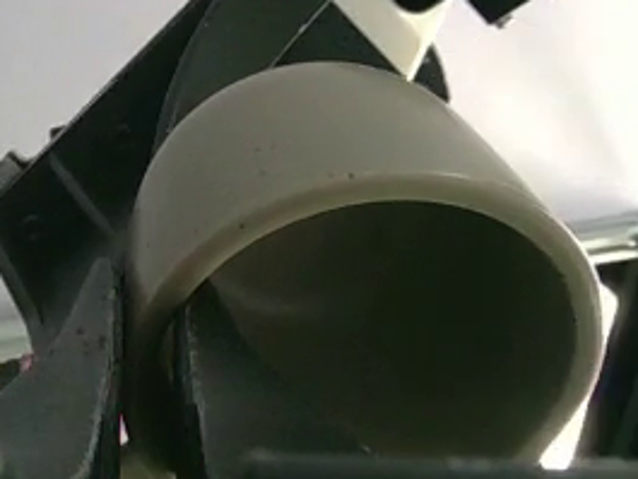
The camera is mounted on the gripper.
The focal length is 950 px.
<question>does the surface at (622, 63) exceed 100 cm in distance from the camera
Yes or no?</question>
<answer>no</answer>
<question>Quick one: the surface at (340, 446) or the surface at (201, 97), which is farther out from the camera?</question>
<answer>the surface at (201, 97)</answer>
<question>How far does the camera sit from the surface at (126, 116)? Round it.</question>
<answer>about 22 cm</answer>
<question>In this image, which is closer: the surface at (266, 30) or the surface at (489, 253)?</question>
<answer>the surface at (489, 253)</answer>
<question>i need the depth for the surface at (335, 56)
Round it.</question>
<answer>about 24 cm</answer>
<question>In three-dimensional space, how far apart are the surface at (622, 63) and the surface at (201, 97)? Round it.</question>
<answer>about 72 cm</answer>
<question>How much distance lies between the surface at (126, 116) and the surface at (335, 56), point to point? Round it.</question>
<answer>about 6 cm</answer>
